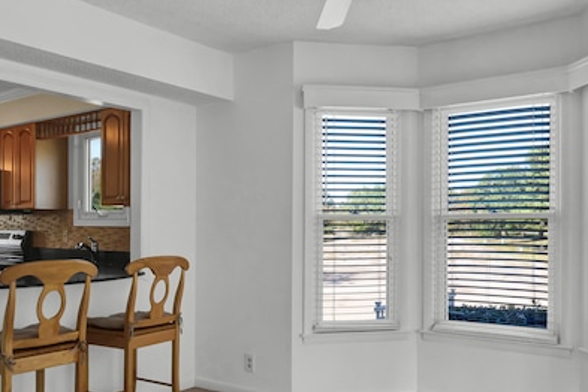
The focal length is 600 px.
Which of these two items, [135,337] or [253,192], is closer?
[135,337]

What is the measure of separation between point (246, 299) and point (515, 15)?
2.61 metres

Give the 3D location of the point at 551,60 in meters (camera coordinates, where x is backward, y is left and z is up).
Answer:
(-3.73, -1.61, 0.85)

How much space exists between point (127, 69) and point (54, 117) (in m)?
1.88

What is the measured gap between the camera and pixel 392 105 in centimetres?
416

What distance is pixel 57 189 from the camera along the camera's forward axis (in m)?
5.73

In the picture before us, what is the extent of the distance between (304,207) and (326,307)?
721 mm

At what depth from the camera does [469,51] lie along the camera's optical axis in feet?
13.3

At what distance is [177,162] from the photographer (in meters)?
4.55

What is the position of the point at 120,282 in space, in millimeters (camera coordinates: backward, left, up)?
(-4190, 1197, -599)

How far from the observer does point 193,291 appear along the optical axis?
462 cm

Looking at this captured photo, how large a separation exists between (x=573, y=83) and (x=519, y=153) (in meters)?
0.54

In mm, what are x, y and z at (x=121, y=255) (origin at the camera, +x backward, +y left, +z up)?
(-5128, 1448, -504)

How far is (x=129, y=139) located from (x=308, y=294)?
1760 millimetres

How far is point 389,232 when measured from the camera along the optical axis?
4.20m

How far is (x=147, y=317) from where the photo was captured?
3607mm

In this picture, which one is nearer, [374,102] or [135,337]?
[135,337]

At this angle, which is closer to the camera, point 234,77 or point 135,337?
point 135,337

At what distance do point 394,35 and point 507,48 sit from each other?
2.45 feet

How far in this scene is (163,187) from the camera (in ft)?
14.6

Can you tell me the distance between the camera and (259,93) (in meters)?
4.37
